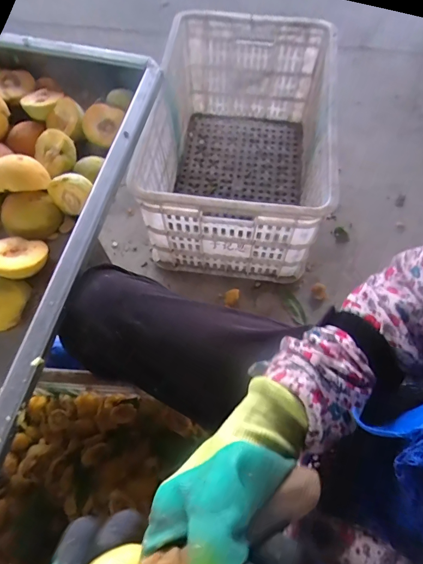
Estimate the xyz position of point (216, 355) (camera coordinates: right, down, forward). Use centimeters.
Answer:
(0.5, 7.1, 36.9)

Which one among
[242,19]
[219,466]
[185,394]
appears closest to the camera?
[219,466]

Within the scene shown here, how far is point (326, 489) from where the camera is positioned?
0.275 meters

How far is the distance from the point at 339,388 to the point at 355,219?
86.6 centimetres

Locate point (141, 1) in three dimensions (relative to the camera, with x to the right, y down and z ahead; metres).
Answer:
(-0.230, -0.930, 1.262)

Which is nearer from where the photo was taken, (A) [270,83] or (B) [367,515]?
(B) [367,515]

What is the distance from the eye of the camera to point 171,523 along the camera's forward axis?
0.751 ft

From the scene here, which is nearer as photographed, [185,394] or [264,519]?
[264,519]

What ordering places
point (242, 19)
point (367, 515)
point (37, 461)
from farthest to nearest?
point (242, 19) > point (37, 461) > point (367, 515)

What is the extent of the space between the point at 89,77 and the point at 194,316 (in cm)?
38.1

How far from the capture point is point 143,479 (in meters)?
0.454

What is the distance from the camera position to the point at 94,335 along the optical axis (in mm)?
366

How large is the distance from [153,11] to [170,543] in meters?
1.480

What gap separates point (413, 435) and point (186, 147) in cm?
94.1

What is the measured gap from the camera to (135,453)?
0.475 metres

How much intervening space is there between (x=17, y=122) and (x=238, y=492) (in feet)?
1.682

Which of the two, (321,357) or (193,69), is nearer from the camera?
(321,357)

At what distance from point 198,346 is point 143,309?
0.064 m

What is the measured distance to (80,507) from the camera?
47.5cm

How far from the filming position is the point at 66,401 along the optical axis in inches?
22.36

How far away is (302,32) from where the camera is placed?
0.832 meters

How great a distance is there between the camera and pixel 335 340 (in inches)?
10.80

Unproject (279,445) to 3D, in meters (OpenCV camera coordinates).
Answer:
(0.044, 0.107, 0.248)
